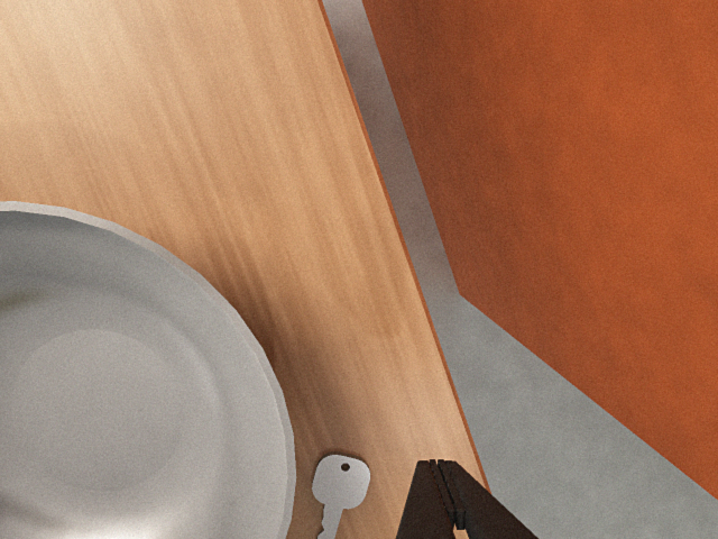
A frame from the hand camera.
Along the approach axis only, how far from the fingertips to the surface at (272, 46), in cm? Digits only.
4.6

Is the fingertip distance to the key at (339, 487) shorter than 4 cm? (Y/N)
N

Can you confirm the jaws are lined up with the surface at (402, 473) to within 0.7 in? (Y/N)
N

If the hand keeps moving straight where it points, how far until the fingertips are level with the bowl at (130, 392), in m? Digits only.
0.051

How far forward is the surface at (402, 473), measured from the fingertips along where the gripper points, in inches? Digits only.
2.3

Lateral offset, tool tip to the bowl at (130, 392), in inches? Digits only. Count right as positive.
-4.9

